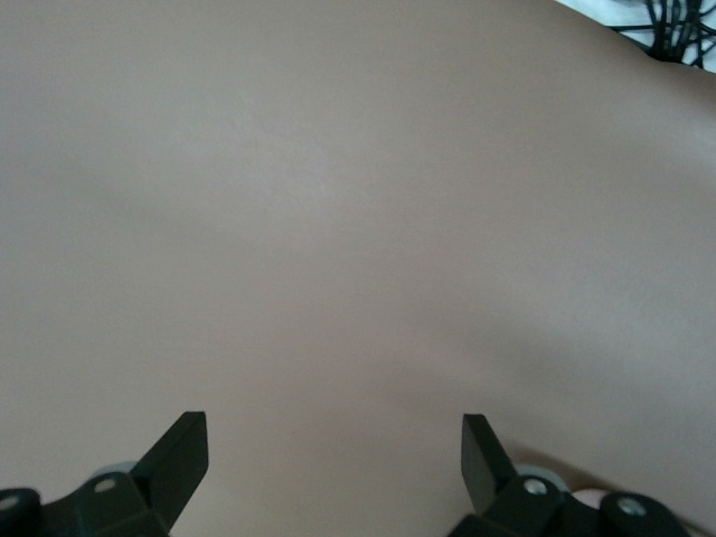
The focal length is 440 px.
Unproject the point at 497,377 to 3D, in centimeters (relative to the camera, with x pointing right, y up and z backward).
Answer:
(15.6, -12.0, -49.8)

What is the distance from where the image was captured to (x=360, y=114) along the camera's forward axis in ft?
1.60

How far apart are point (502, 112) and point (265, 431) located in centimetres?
45.9

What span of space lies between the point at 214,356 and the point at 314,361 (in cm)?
12.1

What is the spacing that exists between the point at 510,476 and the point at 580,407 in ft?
1.47

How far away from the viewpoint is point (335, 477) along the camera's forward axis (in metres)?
0.52

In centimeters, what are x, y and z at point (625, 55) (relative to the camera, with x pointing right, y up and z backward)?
(28.7, 23.6, -46.6)

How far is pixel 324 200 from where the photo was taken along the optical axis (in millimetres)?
496

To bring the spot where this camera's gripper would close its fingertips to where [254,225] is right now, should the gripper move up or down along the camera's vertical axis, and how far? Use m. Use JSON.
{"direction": "up", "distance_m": 0.118}

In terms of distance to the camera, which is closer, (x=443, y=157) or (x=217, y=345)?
(x=443, y=157)

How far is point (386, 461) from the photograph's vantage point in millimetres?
513

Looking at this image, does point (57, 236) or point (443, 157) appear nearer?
point (443, 157)

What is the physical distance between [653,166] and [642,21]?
6.03 inches

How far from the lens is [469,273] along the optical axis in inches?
19.37

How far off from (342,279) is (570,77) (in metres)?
0.34

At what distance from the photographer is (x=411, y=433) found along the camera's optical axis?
0.51 metres

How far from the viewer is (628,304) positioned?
1.588 ft

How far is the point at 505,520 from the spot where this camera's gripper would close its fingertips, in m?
0.09

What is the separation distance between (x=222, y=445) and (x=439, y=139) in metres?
0.44

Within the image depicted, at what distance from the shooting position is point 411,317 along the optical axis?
49.9cm

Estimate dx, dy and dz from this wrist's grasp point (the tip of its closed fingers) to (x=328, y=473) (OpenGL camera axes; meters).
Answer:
(-0.030, -0.179, -0.355)

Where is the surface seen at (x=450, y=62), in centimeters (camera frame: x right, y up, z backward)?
(9.8, 23.4, -47.7)

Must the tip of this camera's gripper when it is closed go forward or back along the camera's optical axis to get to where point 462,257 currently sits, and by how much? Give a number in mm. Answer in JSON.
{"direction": "forward", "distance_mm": 327}

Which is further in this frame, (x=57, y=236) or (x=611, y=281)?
(x=57, y=236)

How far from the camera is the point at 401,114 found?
484 millimetres
